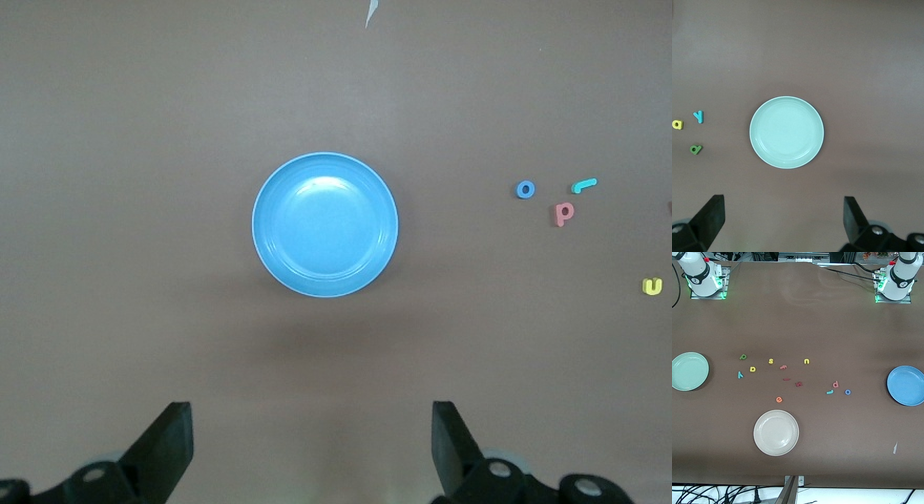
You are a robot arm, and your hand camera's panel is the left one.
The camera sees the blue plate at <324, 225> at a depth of 56.6 cm.
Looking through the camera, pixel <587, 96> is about 54.8 cm away.
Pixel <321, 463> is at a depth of 63.8 cm.
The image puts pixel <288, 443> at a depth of 63.1 cm.
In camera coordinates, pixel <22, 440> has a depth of 62.0 cm.
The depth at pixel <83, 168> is 55.1 cm.
